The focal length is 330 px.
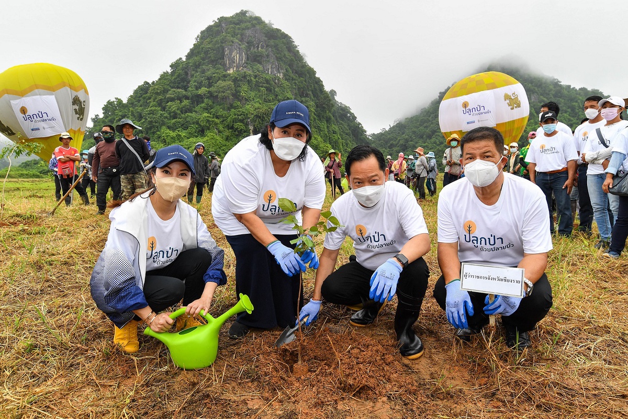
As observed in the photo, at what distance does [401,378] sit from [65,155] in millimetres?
7701

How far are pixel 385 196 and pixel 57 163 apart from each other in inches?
288

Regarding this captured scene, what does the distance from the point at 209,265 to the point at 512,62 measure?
261ft

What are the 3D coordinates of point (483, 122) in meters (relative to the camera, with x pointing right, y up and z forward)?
(4.59, 2.36, 8.89)

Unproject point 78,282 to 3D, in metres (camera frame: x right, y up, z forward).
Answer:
(-2.27, -0.70, 3.18)

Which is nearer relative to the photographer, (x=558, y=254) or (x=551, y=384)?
(x=551, y=384)

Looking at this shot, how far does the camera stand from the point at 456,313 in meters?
1.96

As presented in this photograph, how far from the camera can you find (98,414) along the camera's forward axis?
1.60 m

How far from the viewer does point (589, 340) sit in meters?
2.20

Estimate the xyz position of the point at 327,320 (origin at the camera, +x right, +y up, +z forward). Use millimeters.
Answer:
(106, -880, 2609)

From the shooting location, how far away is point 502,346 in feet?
6.66

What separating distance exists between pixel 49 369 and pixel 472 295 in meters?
2.62

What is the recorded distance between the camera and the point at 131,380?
73.9 inches

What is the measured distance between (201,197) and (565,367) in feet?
29.9

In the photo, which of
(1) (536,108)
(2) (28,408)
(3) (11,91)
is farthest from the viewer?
(1) (536,108)

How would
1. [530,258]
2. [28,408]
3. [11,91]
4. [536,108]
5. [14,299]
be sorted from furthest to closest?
[536,108] > [11,91] > [14,299] > [530,258] > [28,408]

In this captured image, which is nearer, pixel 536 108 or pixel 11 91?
pixel 11 91

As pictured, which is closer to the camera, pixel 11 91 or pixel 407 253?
pixel 407 253

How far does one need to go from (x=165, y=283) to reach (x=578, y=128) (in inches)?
227

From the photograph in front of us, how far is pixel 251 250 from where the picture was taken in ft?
7.67

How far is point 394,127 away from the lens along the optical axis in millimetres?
60375

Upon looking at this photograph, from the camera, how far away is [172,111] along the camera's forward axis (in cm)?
4038

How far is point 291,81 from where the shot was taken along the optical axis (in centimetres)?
6047
